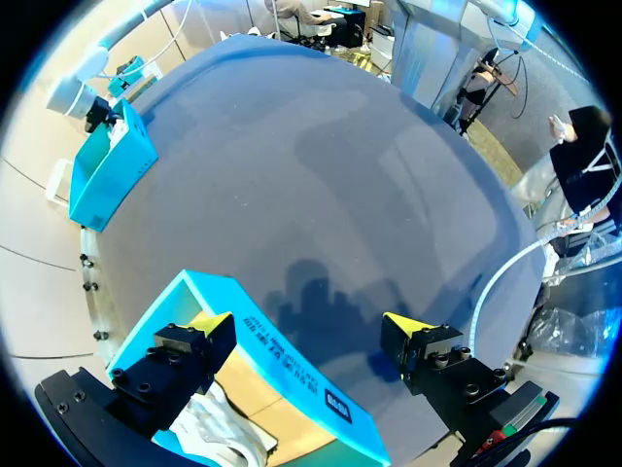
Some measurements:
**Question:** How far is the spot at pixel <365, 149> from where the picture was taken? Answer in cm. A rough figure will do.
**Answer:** 39

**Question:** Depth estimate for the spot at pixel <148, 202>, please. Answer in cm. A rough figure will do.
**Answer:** 39

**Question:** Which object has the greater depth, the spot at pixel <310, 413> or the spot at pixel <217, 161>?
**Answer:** spot at pixel <217, 161>

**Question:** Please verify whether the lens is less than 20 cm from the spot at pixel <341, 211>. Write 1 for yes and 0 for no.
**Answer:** 0

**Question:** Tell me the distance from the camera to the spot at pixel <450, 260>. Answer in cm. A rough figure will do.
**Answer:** 32

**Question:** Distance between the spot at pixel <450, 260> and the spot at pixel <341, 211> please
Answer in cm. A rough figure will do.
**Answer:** 23

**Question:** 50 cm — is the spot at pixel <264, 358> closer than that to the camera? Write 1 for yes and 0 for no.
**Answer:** 1

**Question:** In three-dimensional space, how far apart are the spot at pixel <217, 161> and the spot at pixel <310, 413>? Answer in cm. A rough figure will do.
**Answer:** 47

